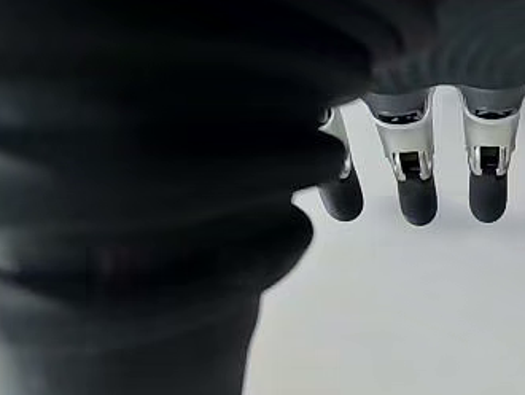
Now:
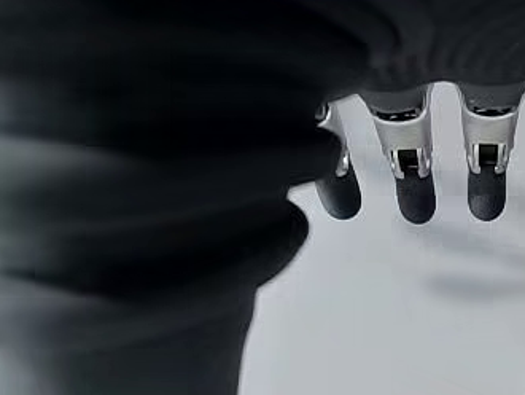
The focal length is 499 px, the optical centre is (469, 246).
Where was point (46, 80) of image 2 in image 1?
on the gripper
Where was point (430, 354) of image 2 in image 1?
out of view
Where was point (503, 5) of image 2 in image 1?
on the gripper
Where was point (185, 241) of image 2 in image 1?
on the gripper
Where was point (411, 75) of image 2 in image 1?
on the gripper
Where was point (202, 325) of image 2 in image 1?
on the gripper
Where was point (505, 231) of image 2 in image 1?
out of view
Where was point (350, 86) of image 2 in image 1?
on the gripper
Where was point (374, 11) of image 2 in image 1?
on the gripper
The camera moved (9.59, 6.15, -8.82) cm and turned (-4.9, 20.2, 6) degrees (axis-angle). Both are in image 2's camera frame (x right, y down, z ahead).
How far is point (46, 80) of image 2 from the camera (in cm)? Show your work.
Match in image 1: it moves with the camera, so can't triangulate
Estimated depth ≈ 4.3 cm
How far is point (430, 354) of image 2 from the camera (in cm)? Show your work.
Match in image 1: out of view, so can't triangulate
Estimated depth ≈ 65.7 cm
